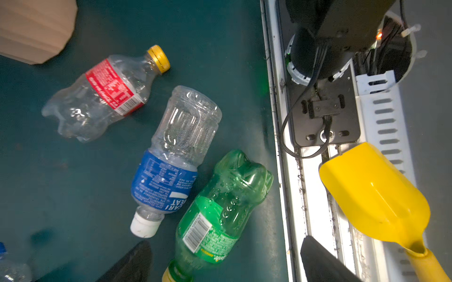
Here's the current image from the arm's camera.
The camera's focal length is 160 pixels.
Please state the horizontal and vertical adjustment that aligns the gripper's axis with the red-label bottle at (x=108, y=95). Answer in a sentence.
Move 5.4 inches to the left and 2.3 inches up.

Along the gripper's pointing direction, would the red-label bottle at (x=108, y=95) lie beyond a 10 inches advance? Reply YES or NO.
NO

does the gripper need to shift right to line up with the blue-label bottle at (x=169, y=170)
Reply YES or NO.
NO

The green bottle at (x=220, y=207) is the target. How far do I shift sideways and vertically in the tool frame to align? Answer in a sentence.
The sideways and vertical offset from the gripper's axis to the green bottle at (x=220, y=207) is 0.1 inches to the left and 0.9 inches down.

